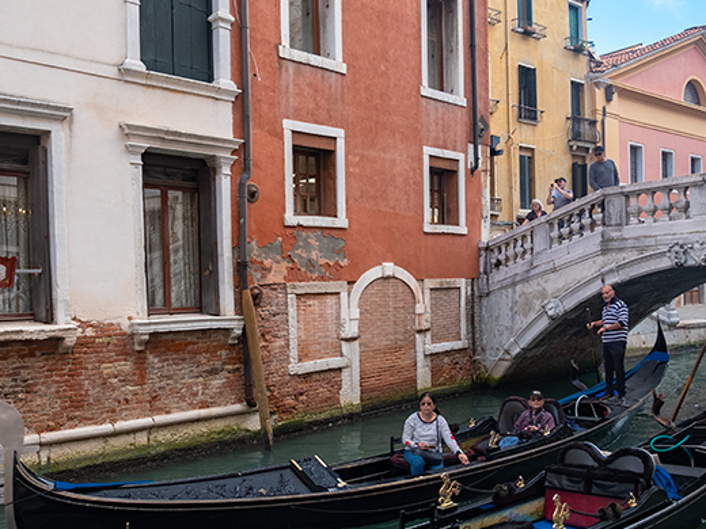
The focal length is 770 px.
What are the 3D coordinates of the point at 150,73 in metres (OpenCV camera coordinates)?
(-1.72, -1.62, 6.84)

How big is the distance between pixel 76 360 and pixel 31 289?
66cm

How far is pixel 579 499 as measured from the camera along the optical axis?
169 inches

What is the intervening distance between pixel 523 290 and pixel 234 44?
4.66 m

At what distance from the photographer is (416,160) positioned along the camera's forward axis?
30.8ft

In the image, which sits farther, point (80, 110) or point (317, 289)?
point (317, 289)

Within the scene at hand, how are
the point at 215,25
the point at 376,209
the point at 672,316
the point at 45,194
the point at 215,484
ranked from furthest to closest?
1. the point at 672,316
2. the point at 376,209
3. the point at 215,25
4. the point at 45,194
5. the point at 215,484

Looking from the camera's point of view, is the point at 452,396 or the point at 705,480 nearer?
the point at 705,480

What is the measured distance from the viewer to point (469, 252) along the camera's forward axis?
10207mm

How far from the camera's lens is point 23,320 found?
6.25 m

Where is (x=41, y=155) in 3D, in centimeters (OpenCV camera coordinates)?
(-243, -85, 633)

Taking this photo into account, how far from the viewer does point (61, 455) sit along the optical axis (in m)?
6.26

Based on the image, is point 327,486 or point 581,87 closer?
point 327,486

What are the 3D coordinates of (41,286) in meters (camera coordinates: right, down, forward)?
(-2.46, 0.19, 6.36)

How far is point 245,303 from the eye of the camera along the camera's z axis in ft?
24.2

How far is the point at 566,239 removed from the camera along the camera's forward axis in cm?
926

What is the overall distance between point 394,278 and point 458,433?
10.4ft

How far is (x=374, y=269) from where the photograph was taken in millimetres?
8815

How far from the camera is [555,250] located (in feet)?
30.5

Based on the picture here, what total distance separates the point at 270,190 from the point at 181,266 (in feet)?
3.86

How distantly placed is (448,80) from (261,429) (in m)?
5.22

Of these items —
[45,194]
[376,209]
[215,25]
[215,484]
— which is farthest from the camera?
[376,209]

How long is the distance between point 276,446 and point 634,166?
1222 cm
